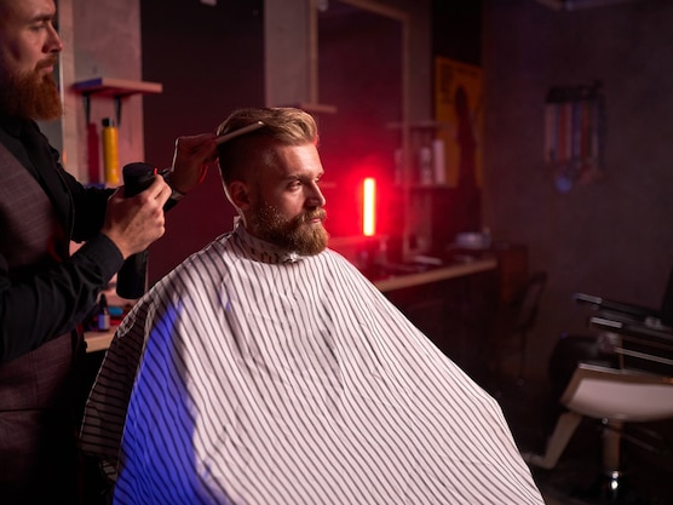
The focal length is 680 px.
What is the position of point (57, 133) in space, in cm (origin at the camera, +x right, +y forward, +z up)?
(-101, 246, 43)

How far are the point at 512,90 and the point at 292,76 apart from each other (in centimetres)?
210

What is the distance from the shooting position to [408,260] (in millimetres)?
4053

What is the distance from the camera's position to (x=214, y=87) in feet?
9.99

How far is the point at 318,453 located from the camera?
140 cm

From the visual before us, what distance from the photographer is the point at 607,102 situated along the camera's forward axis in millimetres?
4459

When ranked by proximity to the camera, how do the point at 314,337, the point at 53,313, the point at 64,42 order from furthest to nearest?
the point at 64,42
the point at 314,337
the point at 53,313

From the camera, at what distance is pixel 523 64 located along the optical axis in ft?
15.8

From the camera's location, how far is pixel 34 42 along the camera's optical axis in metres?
1.19

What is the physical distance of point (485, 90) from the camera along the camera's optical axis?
500 cm

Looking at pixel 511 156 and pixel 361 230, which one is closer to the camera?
pixel 361 230

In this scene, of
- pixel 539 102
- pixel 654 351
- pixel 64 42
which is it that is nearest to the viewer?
pixel 64 42

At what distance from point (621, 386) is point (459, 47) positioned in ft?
9.08

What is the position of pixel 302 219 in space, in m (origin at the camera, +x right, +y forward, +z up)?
(-0.09, 1.68, 0.08)

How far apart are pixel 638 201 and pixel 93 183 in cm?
341

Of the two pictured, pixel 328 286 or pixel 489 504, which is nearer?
pixel 489 504

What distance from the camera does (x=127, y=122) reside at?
8.89 feet

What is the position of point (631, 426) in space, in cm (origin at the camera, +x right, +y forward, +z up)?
(150, 346, -89)

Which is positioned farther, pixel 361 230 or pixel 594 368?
pixel 361 230

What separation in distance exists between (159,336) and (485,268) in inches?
121

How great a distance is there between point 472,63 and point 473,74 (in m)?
0.08

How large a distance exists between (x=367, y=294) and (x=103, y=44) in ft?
5.10

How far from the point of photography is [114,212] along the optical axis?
1.22 m
